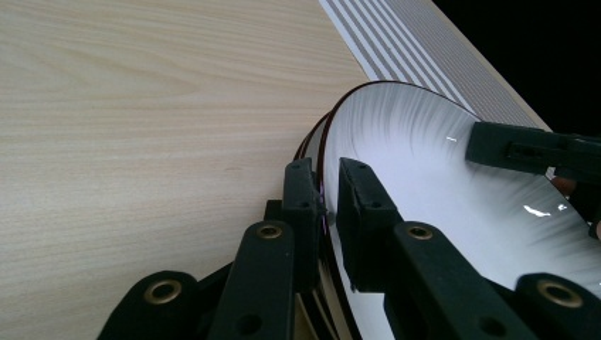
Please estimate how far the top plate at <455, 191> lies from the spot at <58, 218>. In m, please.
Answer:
0.202
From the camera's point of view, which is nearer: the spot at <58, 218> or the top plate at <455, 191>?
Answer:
spot at <58, 218>
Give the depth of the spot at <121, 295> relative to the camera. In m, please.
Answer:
0.110
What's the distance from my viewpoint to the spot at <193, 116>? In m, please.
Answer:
0.171
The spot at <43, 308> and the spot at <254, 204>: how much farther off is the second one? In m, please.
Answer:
0.057
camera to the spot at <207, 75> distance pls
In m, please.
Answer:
0.195
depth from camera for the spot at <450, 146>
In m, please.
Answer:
0.184
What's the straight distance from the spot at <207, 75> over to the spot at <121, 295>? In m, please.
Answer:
0.135
